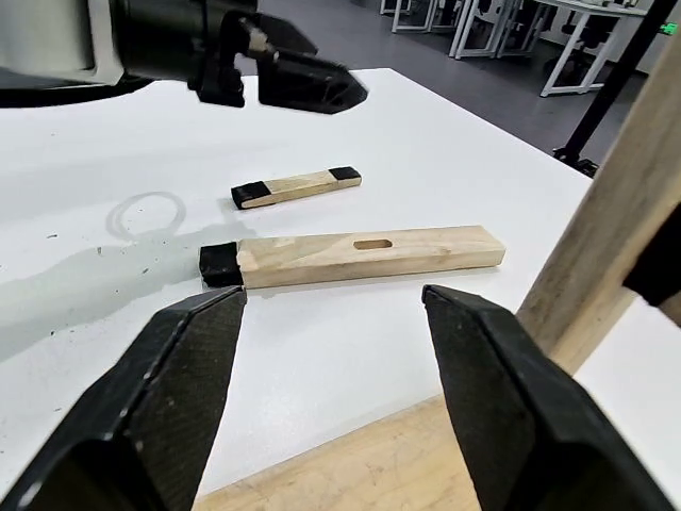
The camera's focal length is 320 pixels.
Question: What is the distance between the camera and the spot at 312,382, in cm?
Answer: 19 cm

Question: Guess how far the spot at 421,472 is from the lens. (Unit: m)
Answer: 0.15 m

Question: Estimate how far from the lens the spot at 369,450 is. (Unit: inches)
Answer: 6 in

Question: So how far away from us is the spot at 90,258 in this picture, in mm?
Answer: 247 mm

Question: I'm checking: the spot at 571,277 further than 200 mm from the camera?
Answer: nope

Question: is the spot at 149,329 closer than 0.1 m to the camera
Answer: yep

